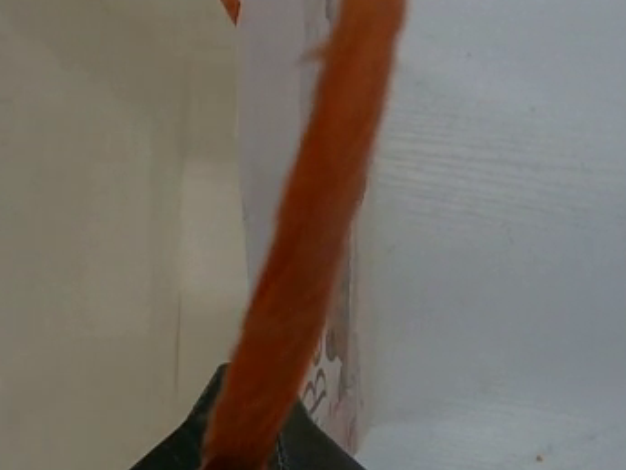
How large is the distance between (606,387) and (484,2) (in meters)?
0.216

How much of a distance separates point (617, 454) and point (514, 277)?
0.107 m

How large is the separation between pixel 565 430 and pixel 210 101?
26.3 centimetres

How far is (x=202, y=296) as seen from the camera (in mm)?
401

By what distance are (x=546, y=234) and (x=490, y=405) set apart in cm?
9.7

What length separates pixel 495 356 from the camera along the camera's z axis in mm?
390

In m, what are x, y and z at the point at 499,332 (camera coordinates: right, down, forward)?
(0.100, 0.053, 0.391)

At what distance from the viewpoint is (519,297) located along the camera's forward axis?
0.391 meters

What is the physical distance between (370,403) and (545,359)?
3.78 inches

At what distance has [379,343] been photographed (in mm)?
397

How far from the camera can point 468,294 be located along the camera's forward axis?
1.294 ft

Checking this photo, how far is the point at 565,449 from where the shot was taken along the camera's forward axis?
38.3cm

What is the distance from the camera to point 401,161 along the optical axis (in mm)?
403

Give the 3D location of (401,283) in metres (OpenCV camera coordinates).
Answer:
(0.048, 0.027, 0.398)

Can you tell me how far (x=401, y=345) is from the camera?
1.299 feet

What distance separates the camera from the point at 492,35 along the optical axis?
40.3 centimetres

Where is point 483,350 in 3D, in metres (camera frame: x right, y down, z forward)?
(0.092, 0.063, 0.391)

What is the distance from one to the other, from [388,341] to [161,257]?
0.134 metres
